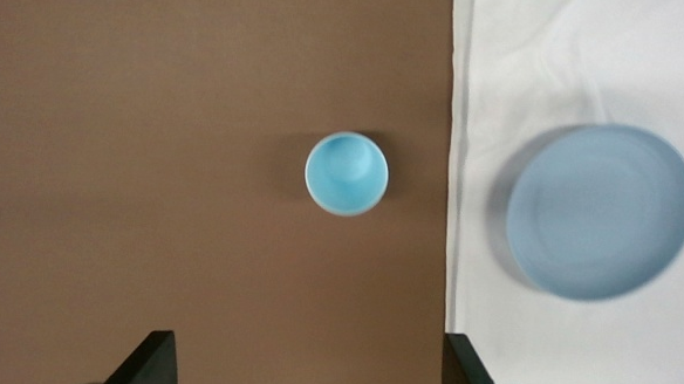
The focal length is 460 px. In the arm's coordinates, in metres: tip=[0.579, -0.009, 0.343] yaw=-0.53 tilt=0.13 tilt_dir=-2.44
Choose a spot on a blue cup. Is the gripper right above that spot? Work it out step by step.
Blue cup: at (346, 168)
Where the gripper would land: (340, 182)
Error right in the picture: about 0.006 m
Error up in the picture: about 0.015 m
Picture right, in the arm's axes = (cos(yaw), sin(yaw)) = (cos(-0.53), sin(-0.53)) = (0.863, -0.506)
Picture up, in the arm's axes = (-sin(yaw), cos(yaw)) = (0.506, 0.863)
Move = error right * picture right + error up * picture up = 0.006 * (0.863, -0.506) + 0.015 * (0.506, 0.863) = (0.013, 0.010) m
New position = tip + move = (0.579, -0.009) + (0.013, 0.010) = (0.592, 0.001) m
Distance to move = sqrt(0.013^2 + 0.010^2) = 0.016 m
Lined up (within 0.02 m)? 0.016 < 0.02, so yes
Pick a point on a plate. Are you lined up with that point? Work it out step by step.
Plate: at (603, 203)
Where the gripper would land: (340, 182)
Error right in the picture: about 0.285 m
Error up in the picture: about -0.030 m
Picture right, in the arm's axes = (cos(yaw), sin(yaw)) = (cos(-0.53), sin(-0.53)) = (0.863, -0.506)
Picture up, in the arm's axes = (-sin(yaw), cos(yaw)) = (0.506, 0.863)
Move = error right * picture right + error up * picture up = 0.285 * (0.863, -0.506) + (-0.030) * (0.506, 0.863) = (0.231, -0.170) m
New position = tip + move = (0.579, -0.009) + (0.231, -0.170) = (0.810, -0.179) m
Distance to move = sqrt(0.231^2 + (-0.170)^2) = 0.287 m
Lined up (within 0.02 m)? 0.287 >= 0.02, so no
